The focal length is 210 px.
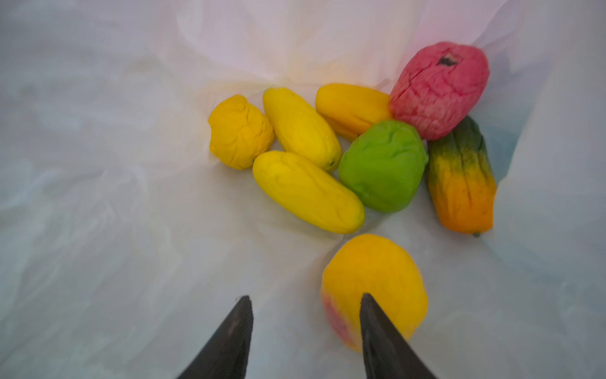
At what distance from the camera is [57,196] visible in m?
0.260

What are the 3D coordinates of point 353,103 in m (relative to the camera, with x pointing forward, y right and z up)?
(0.233, 0.055, 0.085)

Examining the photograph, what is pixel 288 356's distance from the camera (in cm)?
15.9

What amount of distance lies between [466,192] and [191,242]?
0.849 feet

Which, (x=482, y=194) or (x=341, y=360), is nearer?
(x=341, y=360)

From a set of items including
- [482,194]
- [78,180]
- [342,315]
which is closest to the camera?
[342,315]

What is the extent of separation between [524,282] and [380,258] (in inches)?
5.41

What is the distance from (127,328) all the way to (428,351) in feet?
0.786

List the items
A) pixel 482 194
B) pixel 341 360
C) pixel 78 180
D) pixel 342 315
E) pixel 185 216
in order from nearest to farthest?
pixel 342 315
pixel 341 360
pixel 482 194
pixel 185 216
pixel 78 180

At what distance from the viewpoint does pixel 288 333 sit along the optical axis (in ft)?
0.546

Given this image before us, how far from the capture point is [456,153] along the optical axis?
0.199m

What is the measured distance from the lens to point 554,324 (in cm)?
15.6

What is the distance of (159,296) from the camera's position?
0.189 metres

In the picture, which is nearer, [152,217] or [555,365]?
[555,365]

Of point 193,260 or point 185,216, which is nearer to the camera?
point 193,260

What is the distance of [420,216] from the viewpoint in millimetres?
210

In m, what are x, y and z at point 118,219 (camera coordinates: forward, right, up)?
(0.235, -0.205, -0.034)

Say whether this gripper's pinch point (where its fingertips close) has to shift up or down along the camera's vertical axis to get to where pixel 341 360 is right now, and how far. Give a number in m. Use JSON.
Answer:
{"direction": "down", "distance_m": 0.068}

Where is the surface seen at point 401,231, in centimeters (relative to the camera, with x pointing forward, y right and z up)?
(20.3, 9.4, -4.1)

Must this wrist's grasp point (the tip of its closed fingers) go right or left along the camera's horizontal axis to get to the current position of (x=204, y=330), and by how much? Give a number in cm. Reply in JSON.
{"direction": "left", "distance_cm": 8.1}

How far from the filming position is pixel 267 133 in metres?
0.228

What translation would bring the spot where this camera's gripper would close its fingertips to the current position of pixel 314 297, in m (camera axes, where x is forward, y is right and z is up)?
(0.084, 0.009, -0.037)

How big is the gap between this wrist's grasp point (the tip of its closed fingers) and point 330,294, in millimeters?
51

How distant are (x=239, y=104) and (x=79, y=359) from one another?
0.244 metres

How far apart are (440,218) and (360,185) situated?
0.080m

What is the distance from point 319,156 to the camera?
212 mm

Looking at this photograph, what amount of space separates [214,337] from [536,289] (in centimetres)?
23.8
